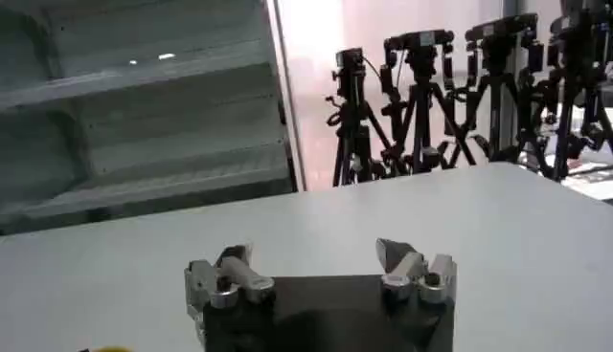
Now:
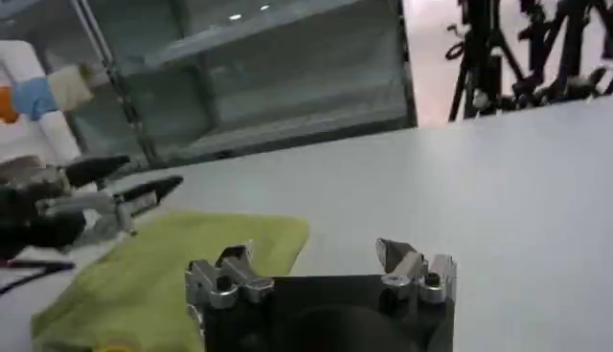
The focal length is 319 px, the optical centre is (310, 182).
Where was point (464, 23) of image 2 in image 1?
[339, 96]
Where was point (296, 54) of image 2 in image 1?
[184, 108]
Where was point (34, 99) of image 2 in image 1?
out of view
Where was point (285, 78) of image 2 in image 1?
[172, 132]
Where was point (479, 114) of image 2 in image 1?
[357, 177]
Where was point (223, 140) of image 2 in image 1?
[90, 196]
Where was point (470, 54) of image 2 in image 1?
[345, 122]
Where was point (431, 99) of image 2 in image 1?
[317, 160]
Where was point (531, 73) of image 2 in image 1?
[394, 142]
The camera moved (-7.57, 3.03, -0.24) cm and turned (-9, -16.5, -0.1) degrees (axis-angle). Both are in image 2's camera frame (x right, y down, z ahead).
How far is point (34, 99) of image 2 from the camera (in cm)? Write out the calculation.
Match in image 1: out of view, so can't triangulate
Depth by eye ≈ 135.6 cm
